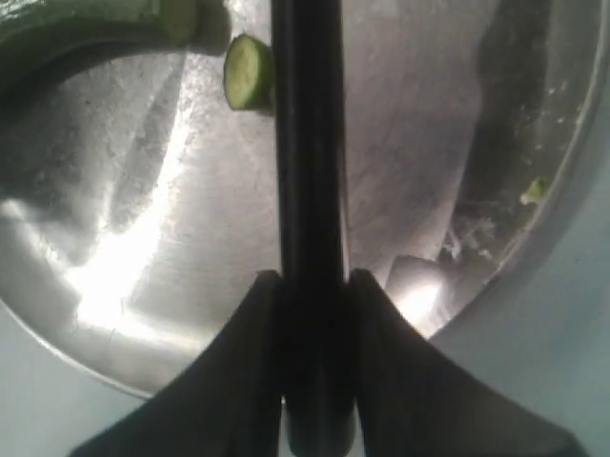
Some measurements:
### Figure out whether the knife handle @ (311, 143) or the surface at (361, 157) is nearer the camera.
knife handle @ (311, 143)

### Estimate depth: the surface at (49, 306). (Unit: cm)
19.6

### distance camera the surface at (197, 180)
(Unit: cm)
17.4

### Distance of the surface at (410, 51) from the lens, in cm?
14.8

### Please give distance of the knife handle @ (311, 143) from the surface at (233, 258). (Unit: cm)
8.1

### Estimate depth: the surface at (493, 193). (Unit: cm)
14.4

